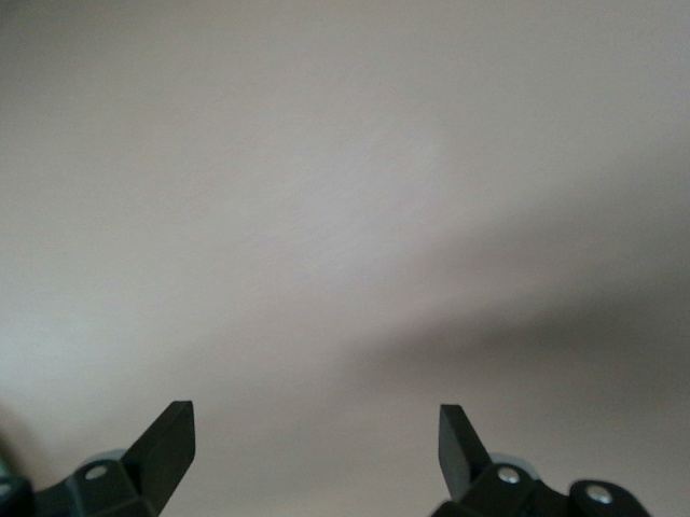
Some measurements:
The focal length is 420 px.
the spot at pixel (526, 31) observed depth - 239 millimeters.
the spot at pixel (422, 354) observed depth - 279 millimeters.
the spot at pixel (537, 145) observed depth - 245 millimeters.
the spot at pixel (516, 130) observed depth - 247 millimeters.
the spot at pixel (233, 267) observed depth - 308 millimeters.
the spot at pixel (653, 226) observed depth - 235 millimeters.
